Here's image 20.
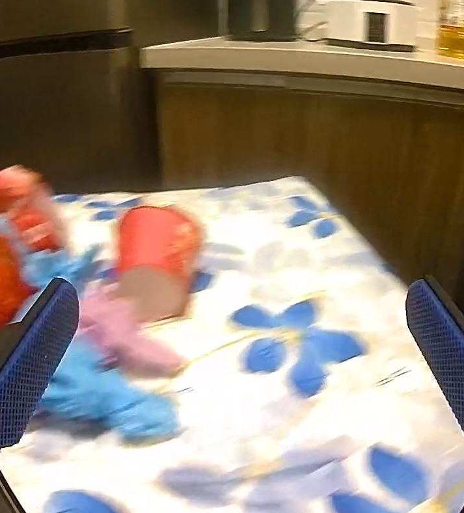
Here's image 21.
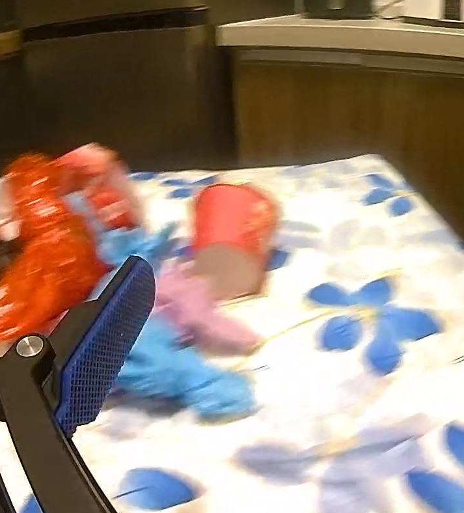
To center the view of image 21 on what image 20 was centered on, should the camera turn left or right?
right
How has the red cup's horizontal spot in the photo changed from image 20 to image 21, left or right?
right
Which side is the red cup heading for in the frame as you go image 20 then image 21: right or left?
right
